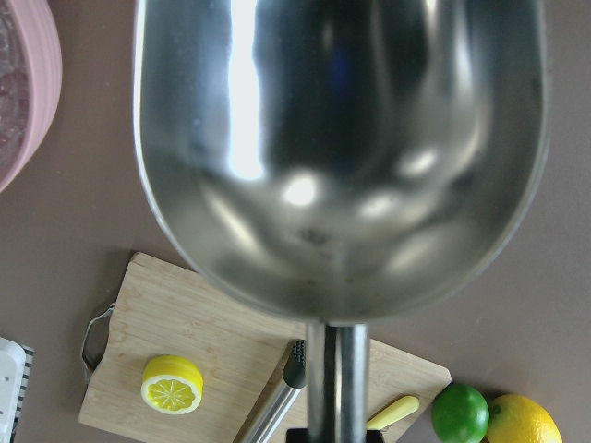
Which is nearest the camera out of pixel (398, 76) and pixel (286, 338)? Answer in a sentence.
Looking at pixel (398, 76) and pixel (286, 338), the camera sits closer to pixel (398, 76).
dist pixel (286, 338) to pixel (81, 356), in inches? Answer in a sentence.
Pixel (286, 338) and pixel (81, 356) are 8.5 inches apart.
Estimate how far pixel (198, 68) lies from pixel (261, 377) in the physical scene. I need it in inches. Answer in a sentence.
The straight-line distance between pixel (261, 377) and pixel (198, 68) is 14.5 inches.
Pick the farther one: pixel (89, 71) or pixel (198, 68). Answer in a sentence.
From the camera's viewpoint, the farther of pixel (89, 71) and pixel (198, 68) is pixel (89, 71).
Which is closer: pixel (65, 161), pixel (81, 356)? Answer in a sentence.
Between pixel (65, 161) and pixel (81, 356), the one that comes first in depth is pixel (65, 161).
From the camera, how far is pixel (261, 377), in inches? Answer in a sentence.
Along the camera's viewing axis, pixel (261, 377) is 16.8 inches out.
